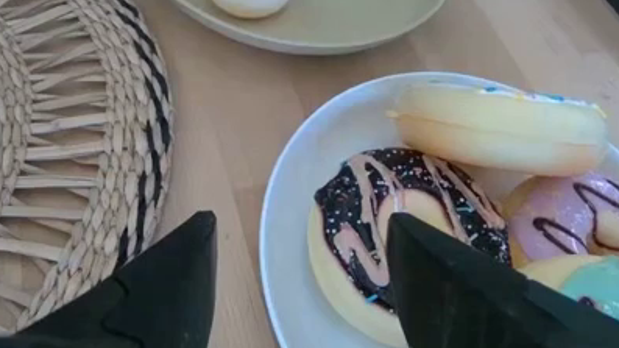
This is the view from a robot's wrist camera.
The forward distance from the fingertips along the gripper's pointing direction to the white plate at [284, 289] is 0.072 m.
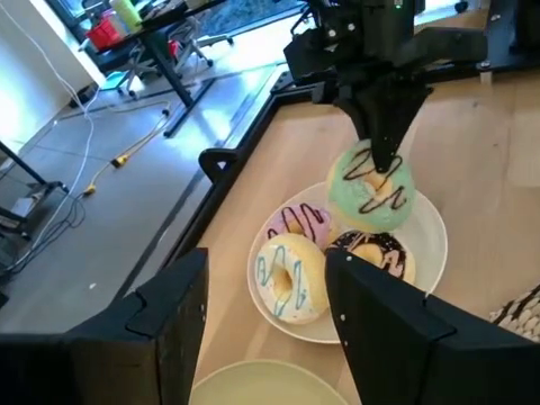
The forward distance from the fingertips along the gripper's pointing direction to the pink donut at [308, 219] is 0.266 m.
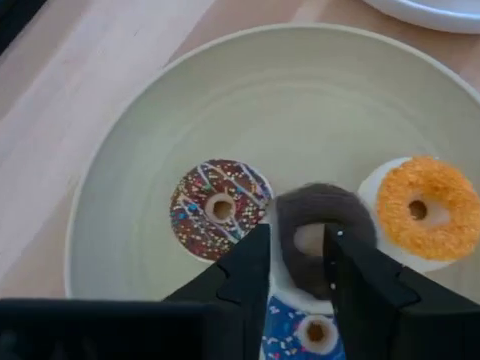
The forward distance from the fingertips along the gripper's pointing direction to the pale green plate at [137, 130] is 0.055 m.
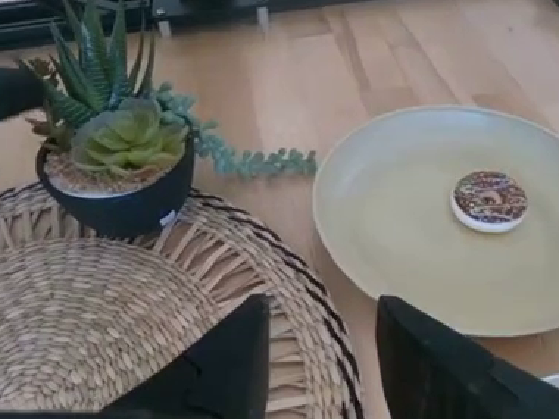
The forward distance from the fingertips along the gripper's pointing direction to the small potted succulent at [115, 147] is 0.189 m.
